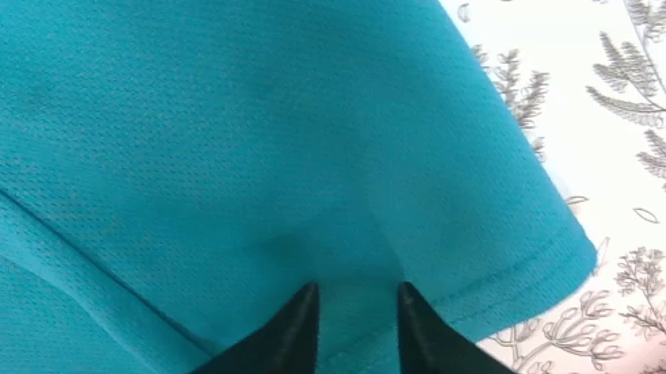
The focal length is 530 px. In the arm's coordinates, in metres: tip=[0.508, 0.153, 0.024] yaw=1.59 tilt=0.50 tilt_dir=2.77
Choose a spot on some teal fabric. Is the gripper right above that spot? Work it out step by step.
Teal fabric: at (208, 102)
Where the gripper would land: (356, 291)
Offset right in the picture ~ -0.034 m
Offset up in the picture ~ 0.054 m
Picture right, in the arm's axes = (cos(yaw), sin(yaw)) = (cos(1.59), sin(1.59)) = (-0.019, 1.000)
Picture up, in the arm's axes = (-sin(yaw), cos(yaw)) = (-1.000, -0.019)
Move = offset right * picture right + offset up * picture up = -0.034 * (-0.019, 1.000) + 0.054 * (-1.000, -0.019) = (-0.053, -0.035) m
New position = tip + move = (0.508, 0.153) + (-0.053, -0.035) = (0.455, 0.118) m
Length of the move = sqrt((-0.053)**2 + (-0.035)**2) = 0.064 m
Lined up (within 0.02 m)? 0.064 >= 0.02, so no
